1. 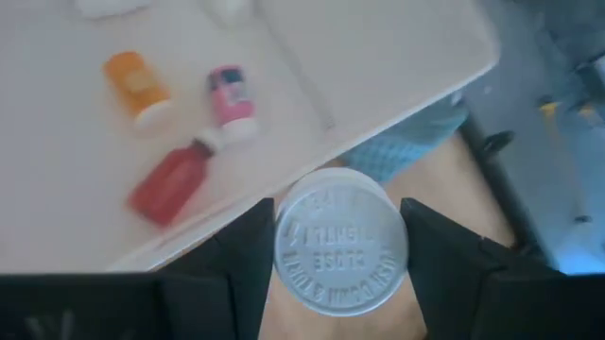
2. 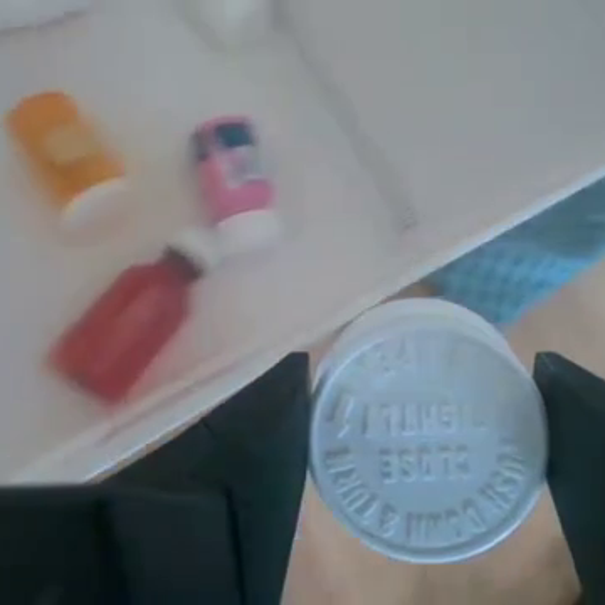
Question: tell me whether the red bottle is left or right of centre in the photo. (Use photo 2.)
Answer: left

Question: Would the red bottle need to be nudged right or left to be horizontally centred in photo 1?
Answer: right

